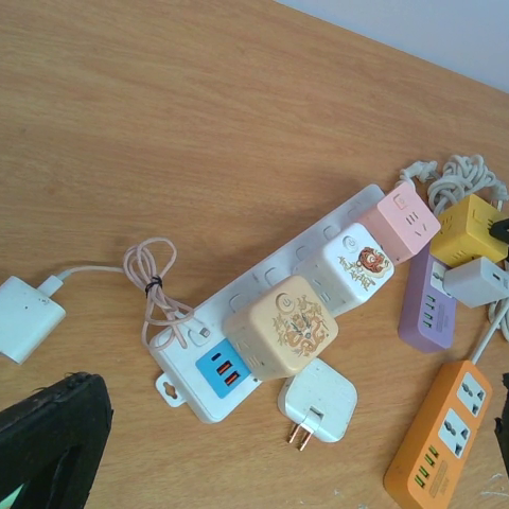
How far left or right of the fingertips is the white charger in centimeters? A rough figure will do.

left 18

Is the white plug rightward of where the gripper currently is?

yep

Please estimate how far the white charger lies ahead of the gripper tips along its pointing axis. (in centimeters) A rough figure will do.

14

